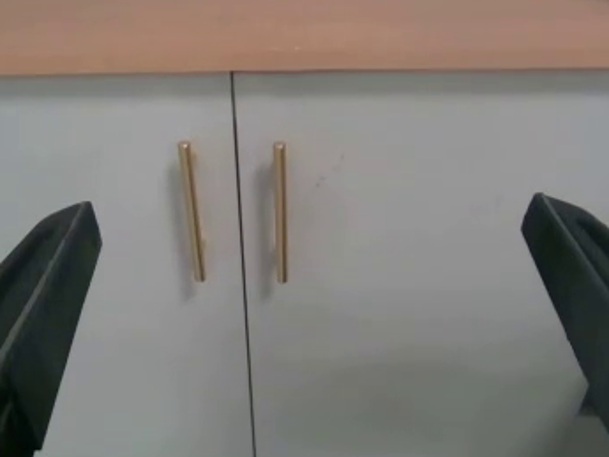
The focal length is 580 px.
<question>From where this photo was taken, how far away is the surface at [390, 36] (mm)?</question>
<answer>Approx. 498 millimetres.</answer>
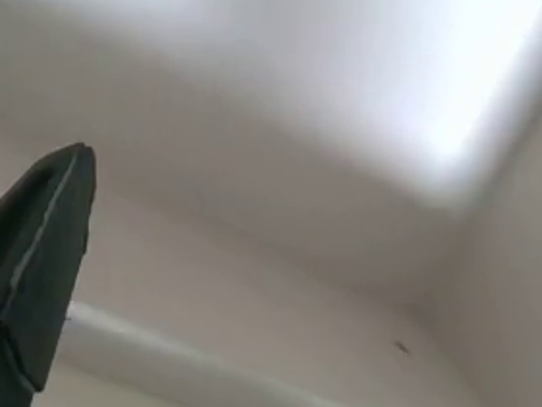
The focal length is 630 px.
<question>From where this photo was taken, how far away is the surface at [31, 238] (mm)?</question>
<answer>Approx. 94 millimetres.</answer>
